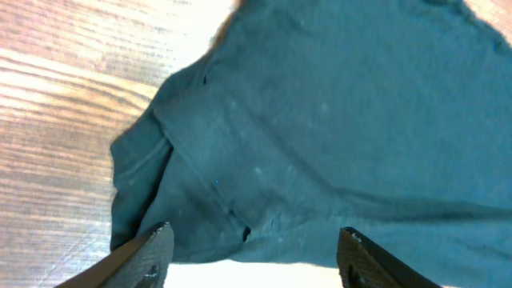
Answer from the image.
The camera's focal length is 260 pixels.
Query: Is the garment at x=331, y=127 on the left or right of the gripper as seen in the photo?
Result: right
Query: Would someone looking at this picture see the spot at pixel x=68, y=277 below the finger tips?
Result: yes
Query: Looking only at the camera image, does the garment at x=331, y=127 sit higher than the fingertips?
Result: yes
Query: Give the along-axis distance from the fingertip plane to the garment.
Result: 14.1 centimetres
